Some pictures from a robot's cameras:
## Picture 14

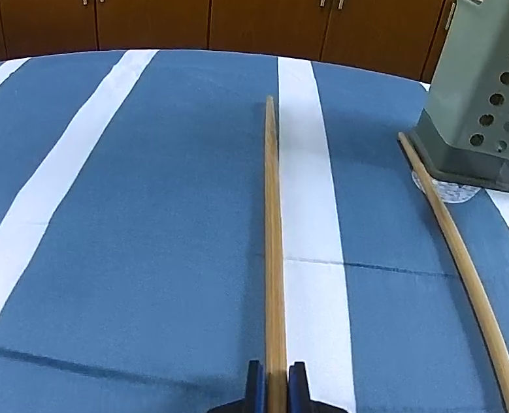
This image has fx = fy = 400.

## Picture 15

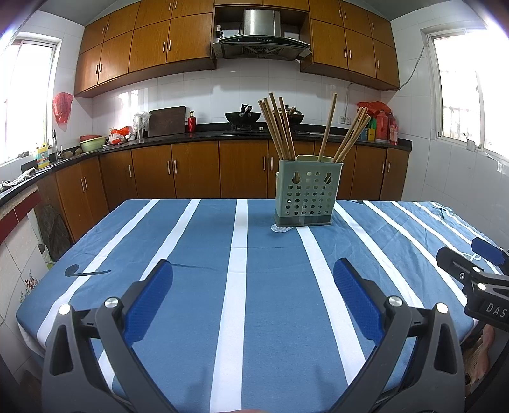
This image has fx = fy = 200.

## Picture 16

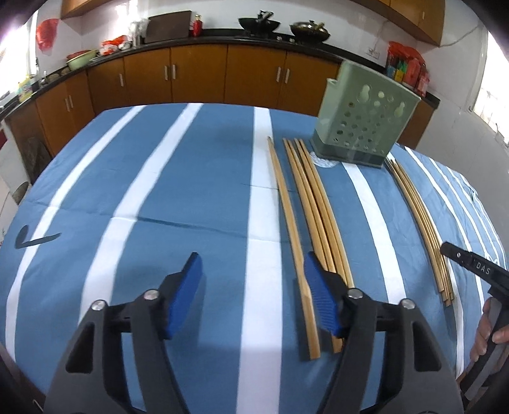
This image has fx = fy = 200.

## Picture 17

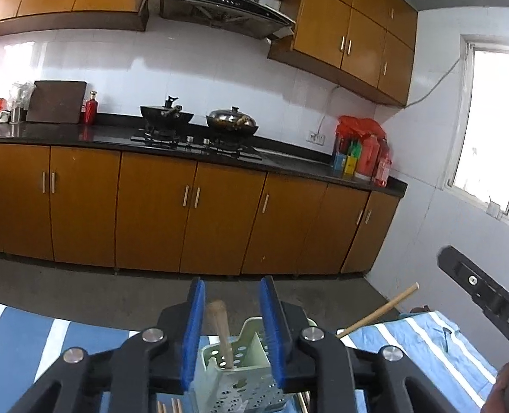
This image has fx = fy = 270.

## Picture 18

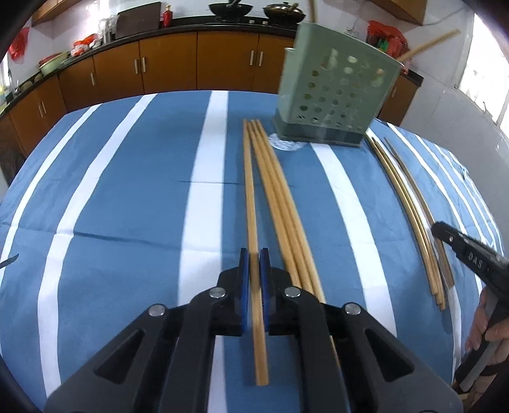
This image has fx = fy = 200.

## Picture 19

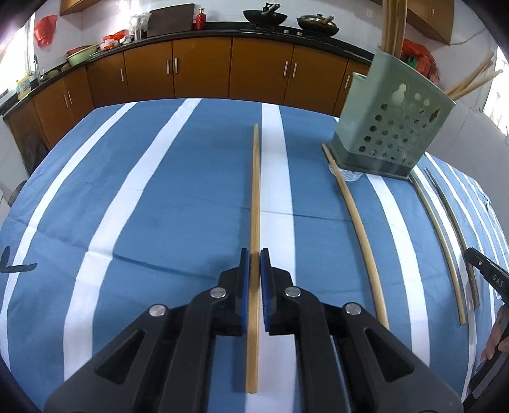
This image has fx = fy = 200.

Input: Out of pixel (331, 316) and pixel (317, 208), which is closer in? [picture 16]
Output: Pixel (331, 316)
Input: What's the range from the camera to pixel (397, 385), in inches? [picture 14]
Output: 4.7 inches
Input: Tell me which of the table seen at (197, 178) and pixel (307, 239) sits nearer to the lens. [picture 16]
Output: Pixel (307, 239)
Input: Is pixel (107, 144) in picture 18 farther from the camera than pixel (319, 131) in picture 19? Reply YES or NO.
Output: NO
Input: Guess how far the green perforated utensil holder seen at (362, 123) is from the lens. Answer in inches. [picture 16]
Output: 8.3 inches
